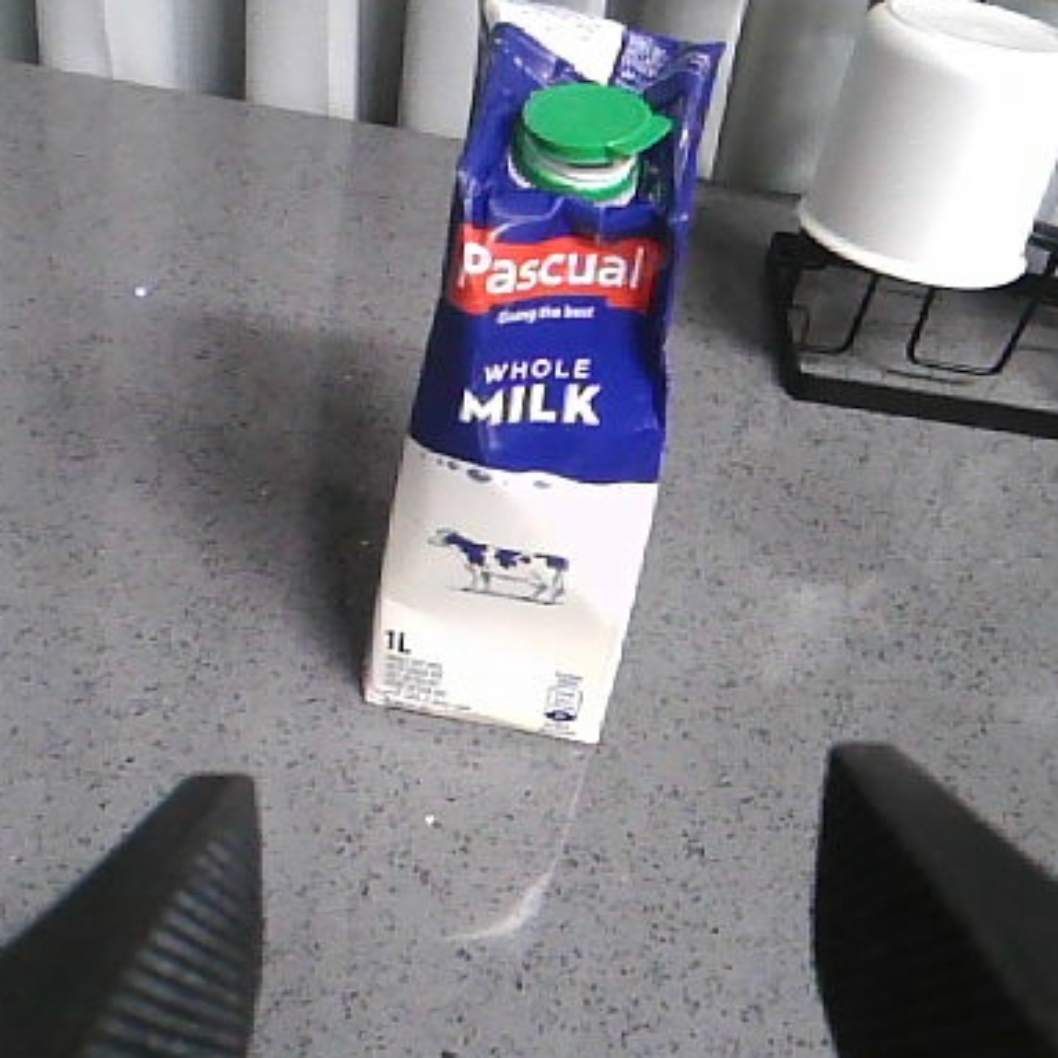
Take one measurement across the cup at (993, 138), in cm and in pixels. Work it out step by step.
Actual size ≈ 10.5 cm
Endpoints: (942, 285), (1036, 20)
Size in pixels = √((1036 - 942)² + (285 - 20)²) = 281 px
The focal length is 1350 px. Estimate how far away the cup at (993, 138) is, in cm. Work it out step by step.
Depth = focal length × actual size / size in pixels = 1350 × 10.5 / 281 = 50.4 cm
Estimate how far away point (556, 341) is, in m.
0.335
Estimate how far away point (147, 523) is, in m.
0.466
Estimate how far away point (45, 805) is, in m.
0.374
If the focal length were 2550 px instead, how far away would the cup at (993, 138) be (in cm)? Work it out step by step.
Depth = focal length × actual size / size in pixels = 2550 × 10.5 / 281 = 95.3 cm
